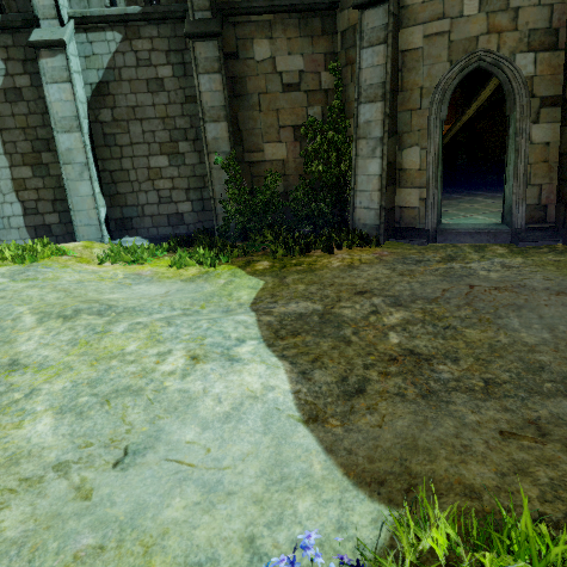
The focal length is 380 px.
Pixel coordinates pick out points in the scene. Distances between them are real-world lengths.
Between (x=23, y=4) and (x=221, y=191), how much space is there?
21.3ft

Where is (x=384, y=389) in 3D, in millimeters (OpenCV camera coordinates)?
(975, 993, 3648)

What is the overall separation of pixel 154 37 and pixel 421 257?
8556 millimetres

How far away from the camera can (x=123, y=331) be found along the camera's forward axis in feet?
15.6

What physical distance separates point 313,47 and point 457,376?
9.18 metres

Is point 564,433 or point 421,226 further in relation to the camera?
point 421,226

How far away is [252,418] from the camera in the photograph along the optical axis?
11.0 feet

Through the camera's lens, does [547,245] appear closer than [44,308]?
No

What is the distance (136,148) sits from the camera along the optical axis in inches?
402

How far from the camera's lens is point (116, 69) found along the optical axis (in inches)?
382

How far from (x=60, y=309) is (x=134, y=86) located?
688cm

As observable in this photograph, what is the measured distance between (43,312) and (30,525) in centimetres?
374

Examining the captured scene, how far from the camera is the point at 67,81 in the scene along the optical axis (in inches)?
366

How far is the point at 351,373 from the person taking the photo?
388 centimetres

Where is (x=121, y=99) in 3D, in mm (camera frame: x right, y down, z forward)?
(-4171, -4795, 9906)

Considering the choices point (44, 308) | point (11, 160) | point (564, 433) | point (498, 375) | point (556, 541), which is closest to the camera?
point (556, 541)

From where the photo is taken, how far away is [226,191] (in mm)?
10034

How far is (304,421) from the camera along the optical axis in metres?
3.35

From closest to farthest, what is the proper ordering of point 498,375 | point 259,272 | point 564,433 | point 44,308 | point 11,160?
point 564,433, point 498,375, point 44,308, point 259,272, point 11,160

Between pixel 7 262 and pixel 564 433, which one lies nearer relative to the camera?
pixel 564 433

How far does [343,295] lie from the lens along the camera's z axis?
6073 millimetres

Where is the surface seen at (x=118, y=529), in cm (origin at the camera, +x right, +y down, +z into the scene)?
(-98, 146, 252)

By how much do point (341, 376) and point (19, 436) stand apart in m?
2.66
